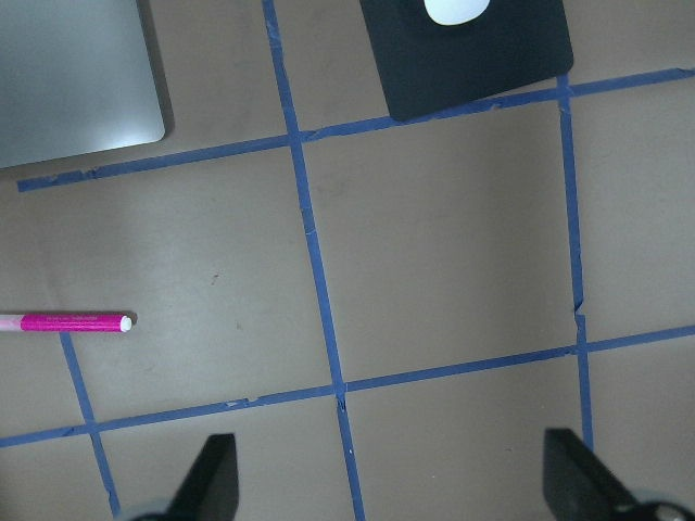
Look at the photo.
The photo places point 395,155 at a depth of 44.7 cm.
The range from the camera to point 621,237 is 46.6 cm.
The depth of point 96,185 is 44.8 cm.
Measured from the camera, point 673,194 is 45.8 cm away.
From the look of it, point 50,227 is 45.5 cm from the camera.
